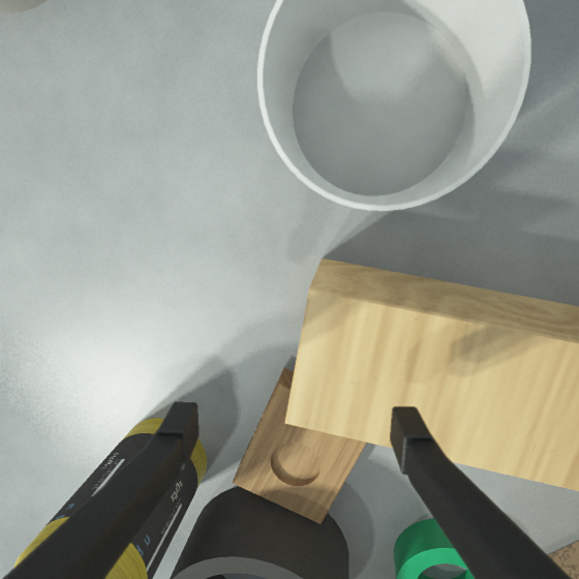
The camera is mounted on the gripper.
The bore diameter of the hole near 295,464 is 26 mm.
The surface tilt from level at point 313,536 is 90°.
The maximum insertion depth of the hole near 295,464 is 4 mm.
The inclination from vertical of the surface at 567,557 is 0°.
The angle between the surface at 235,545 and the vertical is 0°.
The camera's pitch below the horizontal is 73°.
